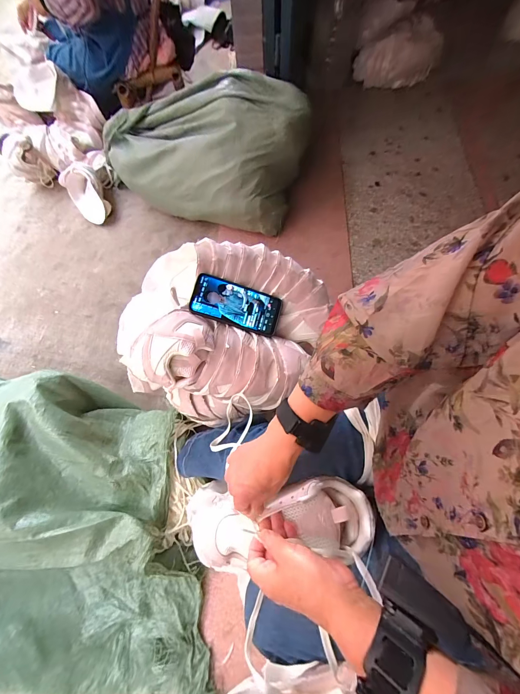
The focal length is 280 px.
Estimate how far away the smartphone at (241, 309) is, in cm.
52.8
